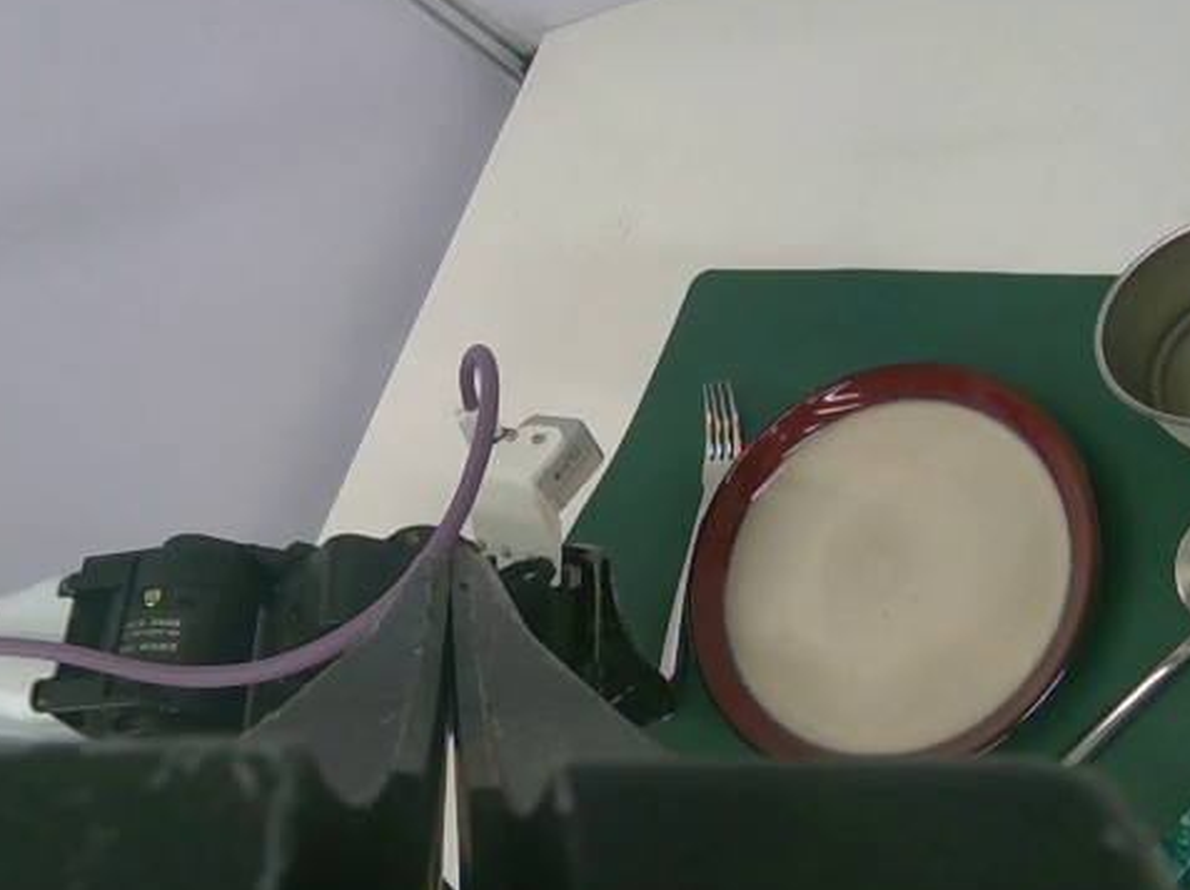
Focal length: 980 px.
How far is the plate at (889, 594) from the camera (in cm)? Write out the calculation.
True size: about 19.5 cm
Edge pixels: (694, 560), (1096, 560)
Apparent size = 1096 - 694 = 402 px
Depth = focal length * true size / apparent size = 980 * 19.5 / 402 = 47.5 cm
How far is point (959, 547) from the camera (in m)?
0.425
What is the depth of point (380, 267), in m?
1.026
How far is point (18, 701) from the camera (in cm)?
36.9
